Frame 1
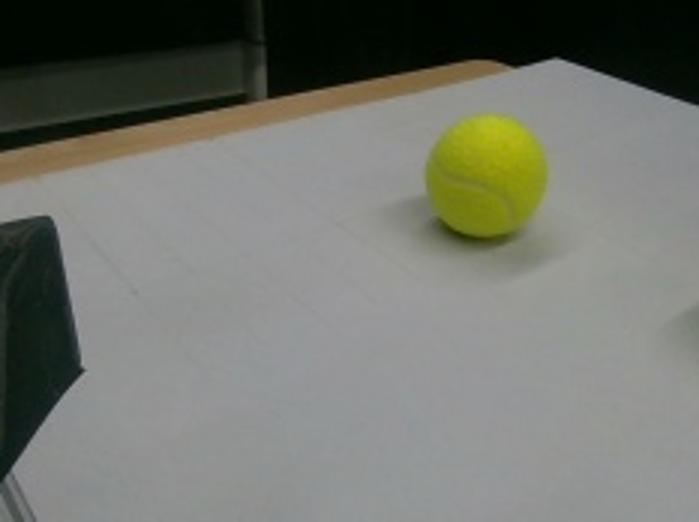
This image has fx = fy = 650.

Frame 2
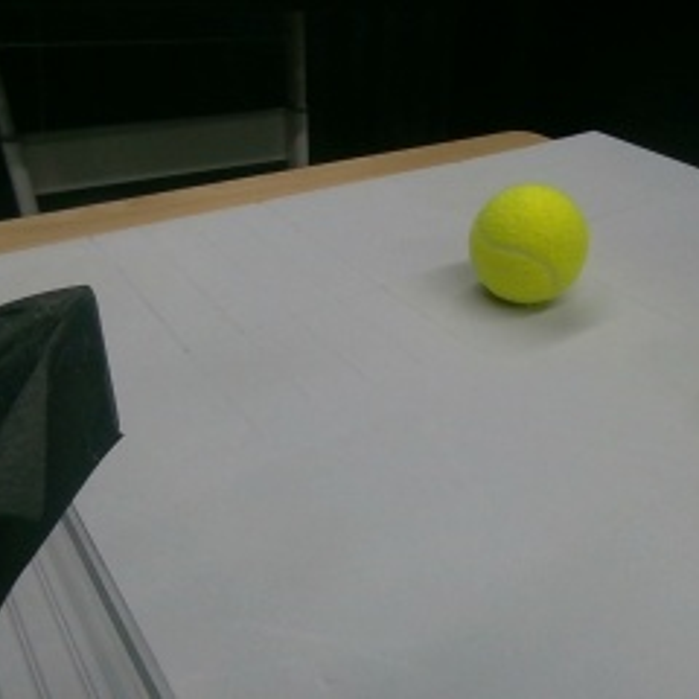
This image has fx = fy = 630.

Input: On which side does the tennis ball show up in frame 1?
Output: Right
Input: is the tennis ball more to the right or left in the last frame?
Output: Right
